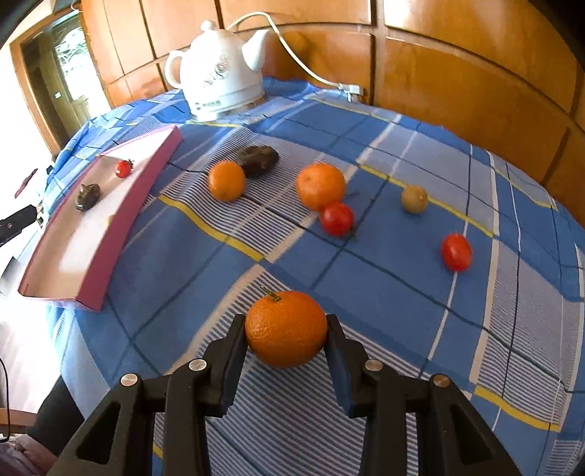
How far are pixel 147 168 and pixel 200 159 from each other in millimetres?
69

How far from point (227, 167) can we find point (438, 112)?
1.255 ft

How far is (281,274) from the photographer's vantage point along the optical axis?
0.162 meters

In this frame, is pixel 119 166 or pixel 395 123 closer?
pixel 119 166

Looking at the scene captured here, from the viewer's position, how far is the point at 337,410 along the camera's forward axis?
10.4 centimetres

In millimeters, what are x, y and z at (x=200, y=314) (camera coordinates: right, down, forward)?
(-62, 51, 144)

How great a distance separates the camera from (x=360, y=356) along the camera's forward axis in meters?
0.079

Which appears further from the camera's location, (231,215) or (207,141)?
(207,141)

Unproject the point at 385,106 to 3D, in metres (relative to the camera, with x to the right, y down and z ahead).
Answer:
(0.181, -0.259, 0.381)

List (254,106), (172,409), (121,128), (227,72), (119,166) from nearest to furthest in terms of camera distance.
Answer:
(172,409), (119,166), (227,72), (254,106), (121,128)

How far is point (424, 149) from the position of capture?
268 millimetres

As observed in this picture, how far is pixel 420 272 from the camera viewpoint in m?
0.160

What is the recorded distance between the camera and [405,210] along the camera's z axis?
20.0 cm

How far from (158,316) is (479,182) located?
0.373 m

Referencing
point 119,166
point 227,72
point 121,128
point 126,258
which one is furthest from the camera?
point 121,128

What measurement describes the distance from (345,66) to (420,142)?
0.747 feet

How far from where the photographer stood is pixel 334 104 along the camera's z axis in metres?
0.361

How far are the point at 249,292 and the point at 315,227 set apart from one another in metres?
0.075

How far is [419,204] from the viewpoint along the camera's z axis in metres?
0.184

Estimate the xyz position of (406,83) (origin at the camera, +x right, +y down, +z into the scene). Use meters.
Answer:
(0.206, -0.284, 0.318)

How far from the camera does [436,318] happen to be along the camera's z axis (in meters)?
0.136

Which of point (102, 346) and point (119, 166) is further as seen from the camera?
point (119, 166)

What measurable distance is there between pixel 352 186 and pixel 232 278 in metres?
0.143
